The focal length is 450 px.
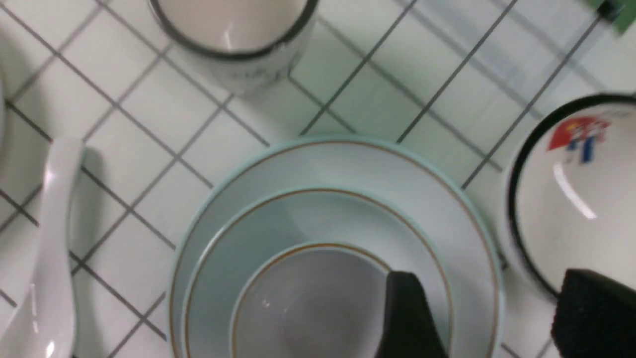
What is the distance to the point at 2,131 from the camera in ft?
0.864

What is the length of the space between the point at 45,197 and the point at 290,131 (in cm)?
14.7

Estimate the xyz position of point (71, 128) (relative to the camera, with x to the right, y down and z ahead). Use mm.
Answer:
(-152, -36, 271)

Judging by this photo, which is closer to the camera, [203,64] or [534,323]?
[203,64]

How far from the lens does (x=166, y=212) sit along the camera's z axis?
10.46 inches

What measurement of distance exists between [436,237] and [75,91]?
0.232 m

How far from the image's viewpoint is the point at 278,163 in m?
0.261

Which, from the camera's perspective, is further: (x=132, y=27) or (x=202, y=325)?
(x=132, y=27)

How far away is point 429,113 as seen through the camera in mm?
279

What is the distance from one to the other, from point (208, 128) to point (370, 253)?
123 millimetres

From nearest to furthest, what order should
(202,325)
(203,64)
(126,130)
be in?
(203,64) → (202,325) → (126,130)

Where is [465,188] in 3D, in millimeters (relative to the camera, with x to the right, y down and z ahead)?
(82, 0, 268)

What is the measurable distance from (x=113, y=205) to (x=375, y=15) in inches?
7.80

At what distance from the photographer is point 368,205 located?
0.265 metres

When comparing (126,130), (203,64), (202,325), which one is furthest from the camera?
(126,130)

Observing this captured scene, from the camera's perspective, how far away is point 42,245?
259 millimetres

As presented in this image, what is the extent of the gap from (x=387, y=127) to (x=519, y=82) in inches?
3.50

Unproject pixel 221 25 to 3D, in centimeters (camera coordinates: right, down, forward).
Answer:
(-6.6, -10.1, 28.3)

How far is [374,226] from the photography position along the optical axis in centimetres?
26.4

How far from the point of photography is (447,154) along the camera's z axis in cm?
27.3

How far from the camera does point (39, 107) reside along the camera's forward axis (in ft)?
0.891

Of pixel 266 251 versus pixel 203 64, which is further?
pixel 266 251

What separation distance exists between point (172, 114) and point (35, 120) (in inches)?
3.18
